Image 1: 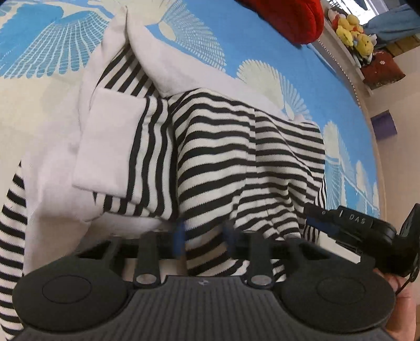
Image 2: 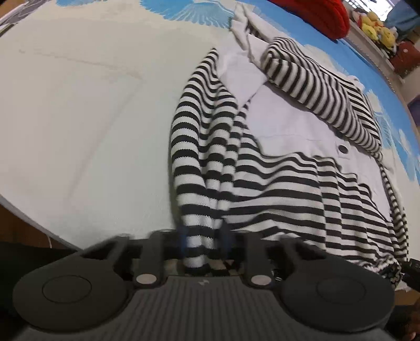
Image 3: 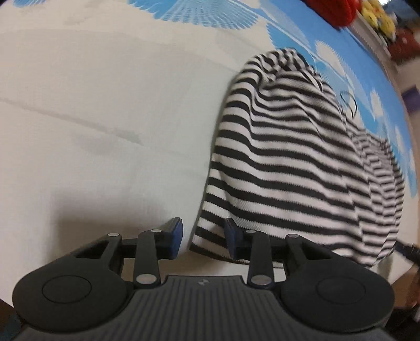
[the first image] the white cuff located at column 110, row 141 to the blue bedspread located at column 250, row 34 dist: 44 cm
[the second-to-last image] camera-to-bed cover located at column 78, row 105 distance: 19 cm
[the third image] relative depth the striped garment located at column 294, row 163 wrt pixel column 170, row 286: 11 cm
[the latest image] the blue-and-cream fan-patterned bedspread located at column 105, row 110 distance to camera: 17 cm
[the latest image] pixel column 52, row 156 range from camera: 14 cm
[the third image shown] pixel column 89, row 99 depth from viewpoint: 16 cm
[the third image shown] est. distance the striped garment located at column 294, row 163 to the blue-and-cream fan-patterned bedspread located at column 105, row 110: 19 cm
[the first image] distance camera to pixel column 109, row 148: 17 cm
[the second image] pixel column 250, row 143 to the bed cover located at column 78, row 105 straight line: 21 cm
